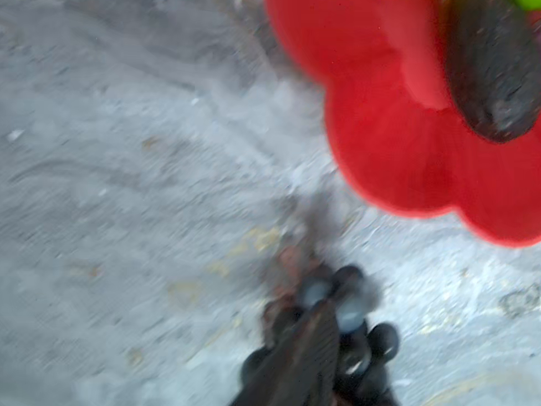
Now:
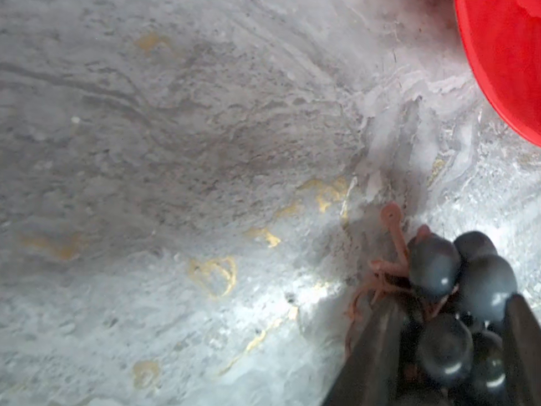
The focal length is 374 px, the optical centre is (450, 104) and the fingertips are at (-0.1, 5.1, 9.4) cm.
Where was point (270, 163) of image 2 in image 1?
[224, 218]
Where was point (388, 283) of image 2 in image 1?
[293, 303]
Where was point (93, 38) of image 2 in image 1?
[116, 142]
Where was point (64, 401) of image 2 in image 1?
[84, 371]
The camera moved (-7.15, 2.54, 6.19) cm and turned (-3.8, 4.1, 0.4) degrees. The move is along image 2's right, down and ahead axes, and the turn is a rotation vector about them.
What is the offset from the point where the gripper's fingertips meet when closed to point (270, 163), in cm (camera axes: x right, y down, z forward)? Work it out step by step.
Match in image 1: (224, 218)
Lens distortion: small
Without the rotation = (224, 218) rotated by (3.8, -4.1, -0.4) degrees = (191, 198)
Parallax in x = 191 - 270 = -79 px
Pixels from centre = 191 - 450 = -259 px
Depth = (focal length * move right - pixels from centre * move ahead) / parallax = (374 * (-7.15) - (-259) * 6.19) / (-79) = (-2674.1 - (-1603.21)) / (-79) = -1070.89 / (-79) = 13.6 cm
Right of the camera = (x - centre x) * depth / focal length = (270 - 450) * 13.6 / 374 = -6.5 cm
Down from the camera = (y - centre y) * depth / focal length = (163 - 104) * 13.6 / 374 = 2.1 cm
Offset = (right, down, depth) - fingertips = (-6.5, 2.1, 13.6) - (-0.1, 5.1, 9.4) = (-6.4, -3.0, 4.2) cm
Between the fingers? no
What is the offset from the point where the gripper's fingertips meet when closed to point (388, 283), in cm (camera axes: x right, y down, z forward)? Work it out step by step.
Match in image 1: (293, 303)
Lens distortion: small
Without the rotation = (293, 303) rotated by (3.8, -4.1, -0.4) degrees = (268, 279)
Parallax in x = 268 - 388 = -120 px
Pixels from centre = 268 - 450 = -182 px
Depth = (focal length * move right - pixels from centre * move ahead) / parallax = (374 * (-7.15) - (-182) * 6.19) / (-120) = (-2674.1 - (-1126.58)) / (-120) = -1547.52 / (-120) = 12.9 cm
Right of the camera ~ -2.1 cm
Down from the camera ~ 5.7 cm
Offset = (right, down, depth) - fingertips = (-2.1, 5.7, 12.9) - (-0.1, 5.1, 9.4) = (-2.0, 0.6, 3.5) cm
Between the fingers? no
